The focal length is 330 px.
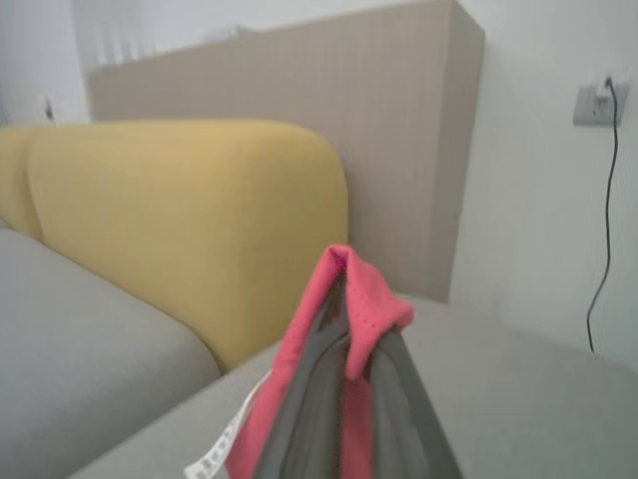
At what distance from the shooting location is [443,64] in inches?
21.66

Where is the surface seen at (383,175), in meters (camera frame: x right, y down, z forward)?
(0.136, -0.134, 0.675)

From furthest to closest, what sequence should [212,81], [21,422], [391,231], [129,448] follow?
[212,81]
[391,231]
[21,422]
[129,448]

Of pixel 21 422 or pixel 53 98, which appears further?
pixel 53 98

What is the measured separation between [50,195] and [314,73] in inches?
35.48

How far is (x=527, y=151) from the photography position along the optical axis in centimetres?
71.4

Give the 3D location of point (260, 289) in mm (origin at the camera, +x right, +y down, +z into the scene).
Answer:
(-99, 86, 563)

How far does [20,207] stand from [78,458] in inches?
49.34

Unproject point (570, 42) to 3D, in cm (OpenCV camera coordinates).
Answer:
(51.8, -40.9, 61.9)

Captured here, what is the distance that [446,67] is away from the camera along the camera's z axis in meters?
0.56

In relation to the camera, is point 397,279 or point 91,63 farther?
point 91,63

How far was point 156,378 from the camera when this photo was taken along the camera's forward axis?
1.633 feet

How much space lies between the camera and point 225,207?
52.5 cm

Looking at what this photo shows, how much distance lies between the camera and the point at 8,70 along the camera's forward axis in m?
2.10

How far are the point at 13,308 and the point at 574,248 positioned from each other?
45.06 inches

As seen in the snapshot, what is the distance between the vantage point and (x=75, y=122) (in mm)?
1618

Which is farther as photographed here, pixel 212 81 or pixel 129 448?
pixel 212 81

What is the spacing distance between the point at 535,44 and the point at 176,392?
0.96 meters

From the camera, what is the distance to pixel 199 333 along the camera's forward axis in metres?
0.63

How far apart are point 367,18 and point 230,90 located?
432 millimetres

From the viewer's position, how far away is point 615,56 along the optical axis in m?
0.58

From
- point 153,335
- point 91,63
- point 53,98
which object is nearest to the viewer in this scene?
point 153,335

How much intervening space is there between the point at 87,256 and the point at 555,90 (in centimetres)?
123.2
